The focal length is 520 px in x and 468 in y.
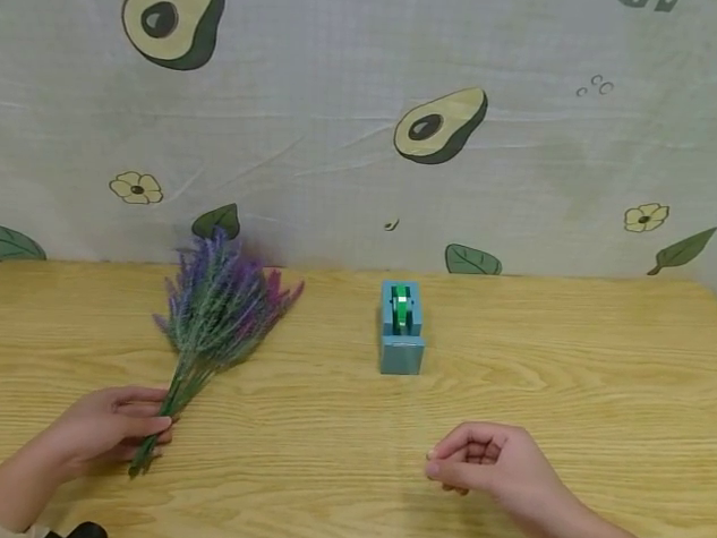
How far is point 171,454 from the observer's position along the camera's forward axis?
1.613 ft

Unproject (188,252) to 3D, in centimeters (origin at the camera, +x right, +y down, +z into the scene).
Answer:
(-22.7, -2.4, 70.5)

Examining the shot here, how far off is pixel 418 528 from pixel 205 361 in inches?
11.15

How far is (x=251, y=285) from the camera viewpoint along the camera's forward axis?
0.64 meters

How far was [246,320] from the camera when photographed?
59.7 centimetres

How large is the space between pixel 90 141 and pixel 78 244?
186 millimetres

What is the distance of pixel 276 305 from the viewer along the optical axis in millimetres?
641

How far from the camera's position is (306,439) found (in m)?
0.51

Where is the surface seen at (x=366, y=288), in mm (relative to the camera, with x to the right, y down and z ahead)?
(11, 30, 707)

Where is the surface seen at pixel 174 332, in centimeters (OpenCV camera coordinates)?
(-20.0, 7.7, 57.1)

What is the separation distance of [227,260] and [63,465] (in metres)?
0.29

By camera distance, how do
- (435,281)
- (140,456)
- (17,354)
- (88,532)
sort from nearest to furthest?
(88,532) < (140,456) < (17,354) < (435,281)

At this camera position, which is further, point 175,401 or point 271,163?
point 271,163

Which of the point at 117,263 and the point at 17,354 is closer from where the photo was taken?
the point at 17,354

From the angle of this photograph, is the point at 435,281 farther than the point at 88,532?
Yes

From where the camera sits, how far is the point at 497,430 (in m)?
0.39

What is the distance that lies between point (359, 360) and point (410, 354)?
0.345 ft

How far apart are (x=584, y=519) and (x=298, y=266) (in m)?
0.50

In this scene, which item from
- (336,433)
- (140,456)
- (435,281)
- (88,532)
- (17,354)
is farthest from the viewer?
(435,281)

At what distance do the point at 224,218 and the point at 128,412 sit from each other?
28.4cm

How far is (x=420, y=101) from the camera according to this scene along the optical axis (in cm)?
52.4

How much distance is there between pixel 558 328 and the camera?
25.57 inches

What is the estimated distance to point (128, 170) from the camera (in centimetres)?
60.5
